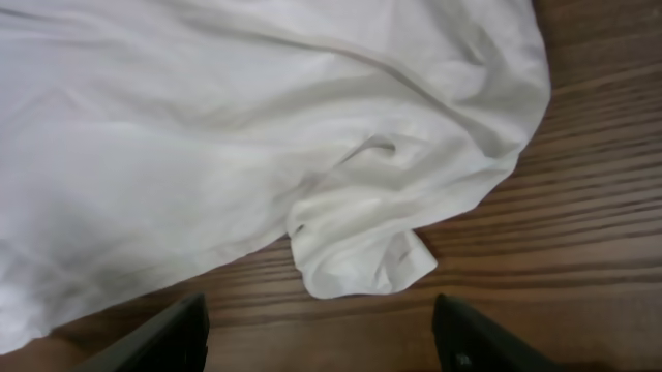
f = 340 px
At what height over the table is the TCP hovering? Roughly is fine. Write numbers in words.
Fifteen centimetres
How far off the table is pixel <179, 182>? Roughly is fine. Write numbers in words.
Zero centimetres
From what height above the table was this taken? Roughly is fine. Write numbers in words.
Twenty-three centimetres
